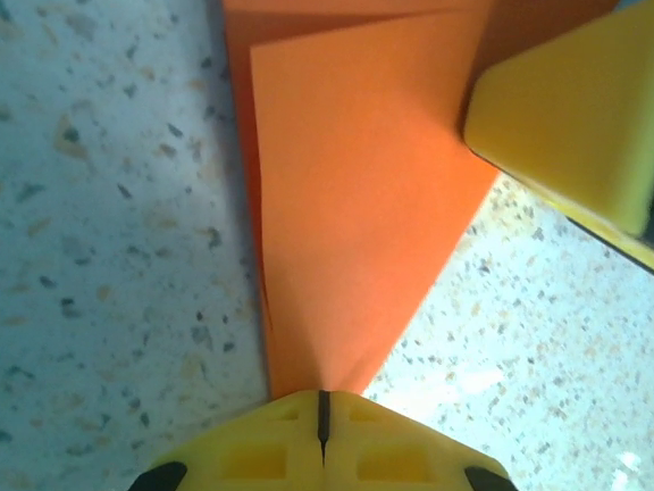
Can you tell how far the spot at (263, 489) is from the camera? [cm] About 5.7 centimeters
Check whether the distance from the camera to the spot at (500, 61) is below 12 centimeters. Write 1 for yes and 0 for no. 1
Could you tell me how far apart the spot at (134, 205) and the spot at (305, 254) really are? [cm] About 3.1 centimeters
